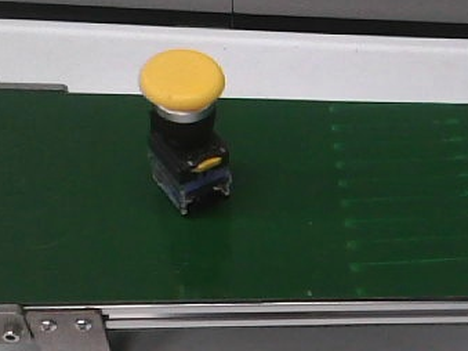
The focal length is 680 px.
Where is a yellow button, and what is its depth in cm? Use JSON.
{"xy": [180, 79], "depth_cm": 30.3}
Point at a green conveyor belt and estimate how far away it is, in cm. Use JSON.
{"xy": [26, 202], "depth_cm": 34.6}
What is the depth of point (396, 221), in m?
0.364
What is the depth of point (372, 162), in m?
0.389
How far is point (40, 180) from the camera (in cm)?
35.5
